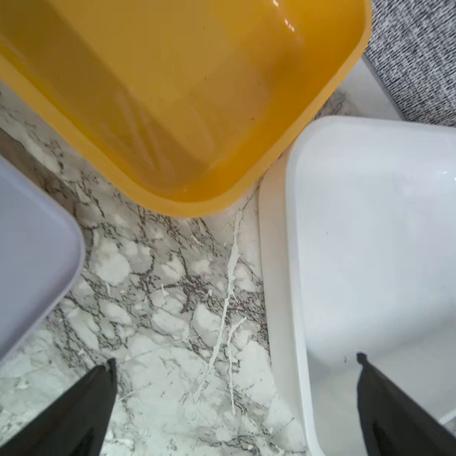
Are my fingertips within 28 in of the white box @ (410, 257)?

Yes.

